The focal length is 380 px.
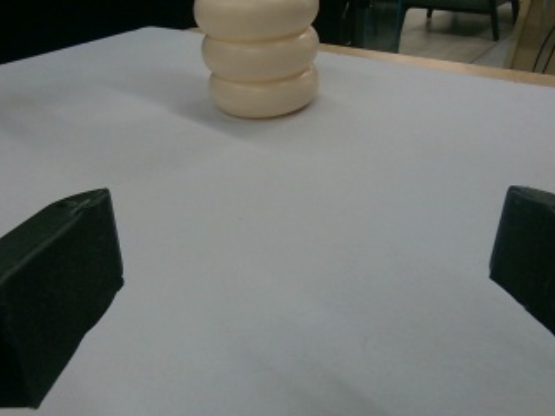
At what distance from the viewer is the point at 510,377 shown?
0.447 feet

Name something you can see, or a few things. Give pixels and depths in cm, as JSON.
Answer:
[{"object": "holder", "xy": [264, 58], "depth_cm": 29.6}]

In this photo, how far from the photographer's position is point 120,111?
372 mm

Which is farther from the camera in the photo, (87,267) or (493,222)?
(493,222)

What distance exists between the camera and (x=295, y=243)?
202 mm

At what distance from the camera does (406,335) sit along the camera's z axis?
0.153 m

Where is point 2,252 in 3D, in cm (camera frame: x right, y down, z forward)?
(-4.5, 0.7, 6.2)

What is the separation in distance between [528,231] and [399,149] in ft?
0.658

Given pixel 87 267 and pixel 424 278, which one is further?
pixel 424 278

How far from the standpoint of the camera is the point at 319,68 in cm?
43.6

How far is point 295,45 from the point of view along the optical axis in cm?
30.1

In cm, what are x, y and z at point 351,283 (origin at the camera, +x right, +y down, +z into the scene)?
(3.5, 3.5, 17.7)

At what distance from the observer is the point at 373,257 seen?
7.45 inches

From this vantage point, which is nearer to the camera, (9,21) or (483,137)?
(483,137)

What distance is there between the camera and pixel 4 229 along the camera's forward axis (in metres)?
0.229

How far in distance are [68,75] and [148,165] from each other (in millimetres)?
305

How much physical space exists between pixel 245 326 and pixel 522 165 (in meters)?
0.209

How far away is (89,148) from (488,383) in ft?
1.029
